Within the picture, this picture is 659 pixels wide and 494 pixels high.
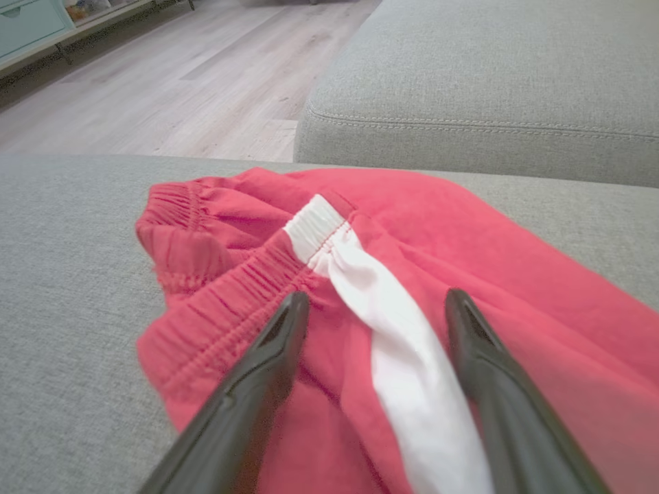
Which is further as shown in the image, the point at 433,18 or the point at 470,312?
the point at 433,18

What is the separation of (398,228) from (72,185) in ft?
0.884

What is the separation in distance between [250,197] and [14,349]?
0.409 feet

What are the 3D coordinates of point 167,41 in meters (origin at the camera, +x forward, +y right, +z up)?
(2.016, -0.871, 1.115)

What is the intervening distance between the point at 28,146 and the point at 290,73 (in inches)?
38.55

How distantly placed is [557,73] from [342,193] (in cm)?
32.7

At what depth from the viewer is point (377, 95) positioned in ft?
1.236

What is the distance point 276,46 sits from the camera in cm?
167.4

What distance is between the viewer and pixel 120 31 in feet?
7.754

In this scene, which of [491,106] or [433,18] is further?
[433,18]

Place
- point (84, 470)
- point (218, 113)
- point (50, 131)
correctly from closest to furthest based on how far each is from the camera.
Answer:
1. point (84, 470)
2. point (218, 113)
3. point (50, 131)

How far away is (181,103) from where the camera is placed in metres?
1.366

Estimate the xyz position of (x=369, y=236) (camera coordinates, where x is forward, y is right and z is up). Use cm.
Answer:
(12.7, 1.5, 0.4)

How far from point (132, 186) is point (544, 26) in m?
0.478

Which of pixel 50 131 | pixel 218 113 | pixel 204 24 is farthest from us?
pixel 204 24

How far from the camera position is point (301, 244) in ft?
0.413

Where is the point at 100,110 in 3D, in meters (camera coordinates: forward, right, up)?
(1.449, -0.884, 0.527)

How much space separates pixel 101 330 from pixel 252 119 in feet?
3.707

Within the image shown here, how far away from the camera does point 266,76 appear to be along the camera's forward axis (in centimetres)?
142.6

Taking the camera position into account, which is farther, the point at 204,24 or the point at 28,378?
the point at 204,24

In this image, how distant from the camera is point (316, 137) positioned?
40.5 cm

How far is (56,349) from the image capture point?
15.4 centimetres

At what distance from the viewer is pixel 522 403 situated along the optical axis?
0.061 meters
